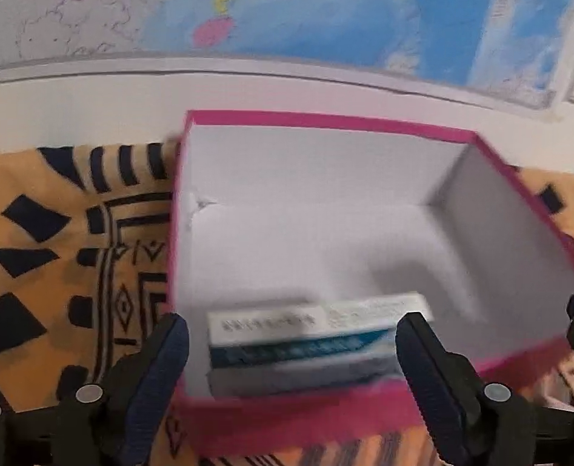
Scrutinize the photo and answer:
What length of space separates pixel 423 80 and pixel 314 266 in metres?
0.224

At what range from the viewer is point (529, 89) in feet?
1.201

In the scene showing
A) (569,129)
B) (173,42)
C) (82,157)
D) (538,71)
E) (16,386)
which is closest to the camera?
(16,386)

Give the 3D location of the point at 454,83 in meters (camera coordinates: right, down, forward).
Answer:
(0.182, -0.162, 0.353)

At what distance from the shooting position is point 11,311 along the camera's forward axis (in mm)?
245

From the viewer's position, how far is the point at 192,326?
0.266 metres

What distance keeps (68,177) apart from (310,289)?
0.254 m

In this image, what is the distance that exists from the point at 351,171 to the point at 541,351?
24.5 cm

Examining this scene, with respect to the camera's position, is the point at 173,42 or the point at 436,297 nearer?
the point at 173,42

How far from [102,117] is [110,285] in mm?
165

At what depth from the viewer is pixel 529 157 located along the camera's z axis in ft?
1.426

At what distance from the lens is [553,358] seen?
0.654 ft

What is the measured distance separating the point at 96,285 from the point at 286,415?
217 millimetres

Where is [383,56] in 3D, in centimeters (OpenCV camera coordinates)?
(9.4, -17.2, 32.6)

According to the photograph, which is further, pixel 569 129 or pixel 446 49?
pixel 569 129

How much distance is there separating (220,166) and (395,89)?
19.4cm

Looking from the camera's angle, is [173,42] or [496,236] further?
[496,236]

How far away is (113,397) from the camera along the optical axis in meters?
0.074

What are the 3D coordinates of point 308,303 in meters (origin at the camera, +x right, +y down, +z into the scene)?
(0.018, 0.057, 0.298)

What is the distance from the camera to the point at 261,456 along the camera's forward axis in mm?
206

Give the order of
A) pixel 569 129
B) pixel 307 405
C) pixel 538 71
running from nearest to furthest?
1. pixel 307 405
2. pixel 538 71
3. pixel 569 129

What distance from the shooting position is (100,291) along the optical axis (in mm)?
283

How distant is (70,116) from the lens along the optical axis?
0.314 m
